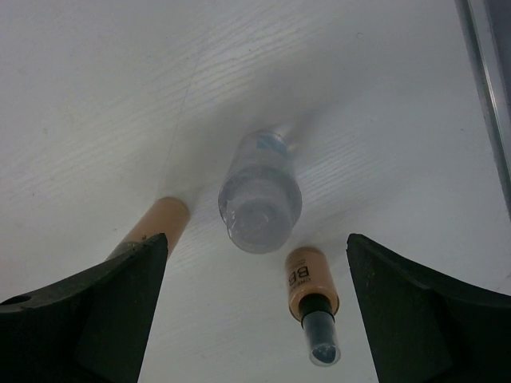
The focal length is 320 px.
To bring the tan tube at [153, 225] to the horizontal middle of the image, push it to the right.
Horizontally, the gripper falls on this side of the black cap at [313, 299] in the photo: left
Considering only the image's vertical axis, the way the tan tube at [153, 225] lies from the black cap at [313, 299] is up.
